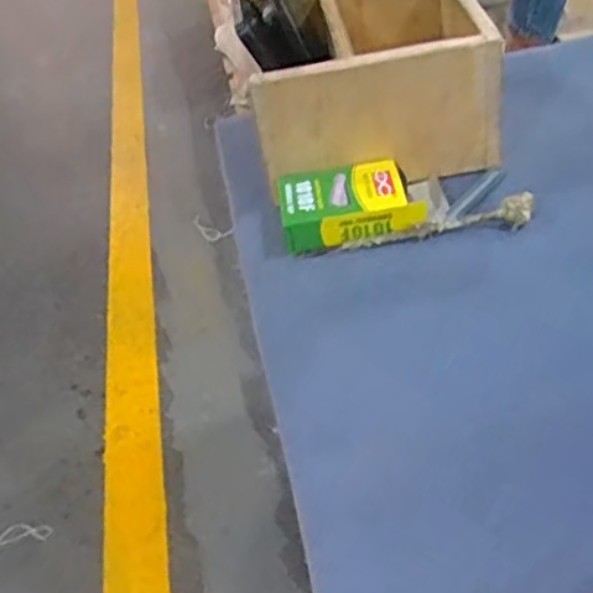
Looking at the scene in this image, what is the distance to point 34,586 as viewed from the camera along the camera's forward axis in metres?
1.347

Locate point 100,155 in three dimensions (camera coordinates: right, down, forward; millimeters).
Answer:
(-583, -422, 2306)

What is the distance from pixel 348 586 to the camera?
0.454m

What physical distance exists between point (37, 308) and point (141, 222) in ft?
1.110

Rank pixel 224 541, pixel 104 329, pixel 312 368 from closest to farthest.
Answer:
1. pixel 312 368
2. pixel 224 541
3. pixel 104 329

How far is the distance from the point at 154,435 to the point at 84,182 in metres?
0.991

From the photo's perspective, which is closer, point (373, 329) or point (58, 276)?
point (373, 329)

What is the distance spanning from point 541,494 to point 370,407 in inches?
5.27

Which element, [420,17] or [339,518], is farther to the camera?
[420,17]

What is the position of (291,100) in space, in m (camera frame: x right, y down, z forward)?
(-0.004, -0.167, 0.648)

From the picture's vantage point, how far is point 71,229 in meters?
2.085

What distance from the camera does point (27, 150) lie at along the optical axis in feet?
7.918

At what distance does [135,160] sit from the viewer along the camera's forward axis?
220.7 cm

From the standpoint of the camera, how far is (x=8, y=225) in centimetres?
215.6

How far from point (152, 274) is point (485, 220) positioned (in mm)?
1284

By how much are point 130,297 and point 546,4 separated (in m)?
1.107

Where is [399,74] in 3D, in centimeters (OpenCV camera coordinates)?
(8.9, -19.1, 65.0)

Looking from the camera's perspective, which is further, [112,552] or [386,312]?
[112,552]

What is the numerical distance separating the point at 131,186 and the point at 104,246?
223mm

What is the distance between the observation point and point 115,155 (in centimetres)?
228.7

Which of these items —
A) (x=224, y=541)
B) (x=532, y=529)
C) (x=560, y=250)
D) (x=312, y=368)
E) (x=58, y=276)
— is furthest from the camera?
(x=58, y=276)

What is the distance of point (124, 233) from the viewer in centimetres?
199.0

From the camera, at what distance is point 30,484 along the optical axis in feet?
4.889
